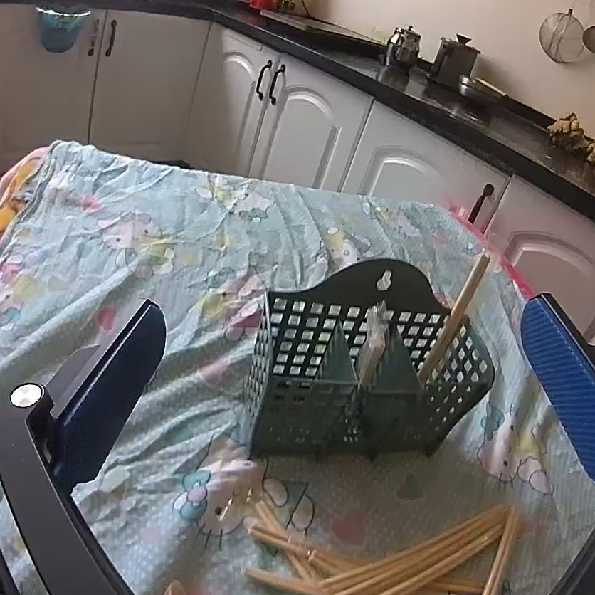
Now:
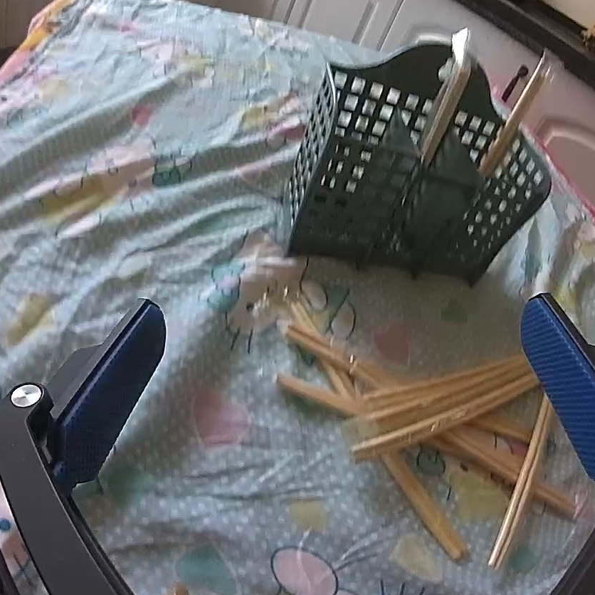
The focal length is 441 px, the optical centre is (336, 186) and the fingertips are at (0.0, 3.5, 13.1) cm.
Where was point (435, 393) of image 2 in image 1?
[390, 570]
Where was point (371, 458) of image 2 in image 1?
out of view
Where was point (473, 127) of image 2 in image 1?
[418, 321]
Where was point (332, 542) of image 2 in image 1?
out of view
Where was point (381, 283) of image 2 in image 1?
[338, 471]
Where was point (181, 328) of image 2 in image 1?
[160, 537]
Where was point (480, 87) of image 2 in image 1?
[420, 287]
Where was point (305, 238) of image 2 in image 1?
[263, 443]
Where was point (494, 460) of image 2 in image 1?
out of view
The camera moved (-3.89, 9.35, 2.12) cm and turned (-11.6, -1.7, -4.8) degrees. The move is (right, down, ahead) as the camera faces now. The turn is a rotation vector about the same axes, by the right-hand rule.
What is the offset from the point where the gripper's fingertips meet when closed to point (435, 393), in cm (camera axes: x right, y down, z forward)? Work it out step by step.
Same point in image 1: (390, 570)
Lens distortion: too large to triangulate
Depth ≈ 23.8 cm
Right of the camera ≈ 5.9 cm
Down from the camera ≈ 12.4 cm
From the fingertips = (right, down, depth) − fingertips = (5.9, 12.4, 23.8) − (0.0, 3.5, 13.1) = (5.9, 8.9, 10.7) cm
Is that point where the fingertips would close? no
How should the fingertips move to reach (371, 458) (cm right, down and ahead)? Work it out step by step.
Same point in image 1: out of view, so can't triangulate
Depth ≈ 21.2 cm
Right of the camera ≈ 2.0 cm
Down from the camera ≈ 15.2 cm
From the fingertips = (right, down, depth) − fingertips = (2.0, 15.2, 21.2) − (0.0, 3.5, 13.1) = (2.0, 11.7, 8.1) cm
Is that point where the fingertips would close? no
